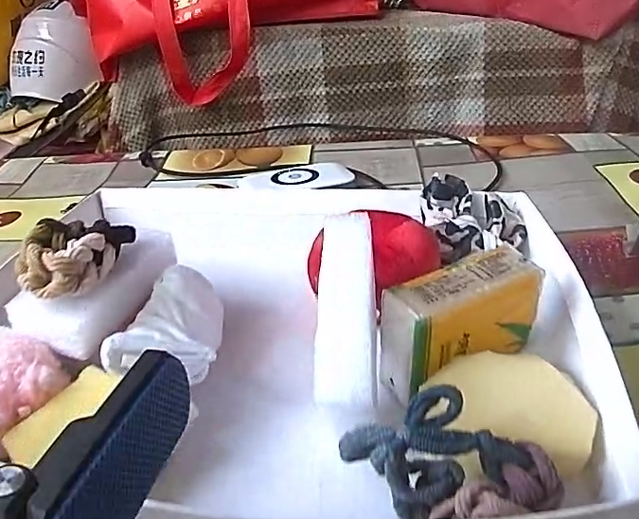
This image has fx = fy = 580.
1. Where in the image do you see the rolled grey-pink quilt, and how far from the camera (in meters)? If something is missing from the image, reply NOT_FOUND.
NOT_FOUND
2. Can you tell if pixel (124, 77) is more than 0.4 meters away from the camera? Reply YES or NO.
YES
3. Give the pixel coordinates of the tray. If something is missing from the image, reply NOT_FOUND.
(613, 375)
4. Work out how far pixel (112, 29) is from the camera's viewpoint.
0.659 meters
5. Where in the image do you see a scrunchie, and how far from the camera (in meters)? If something is missing from the image, reply NOT_FOUND.
(472, 216), 0.330 meters
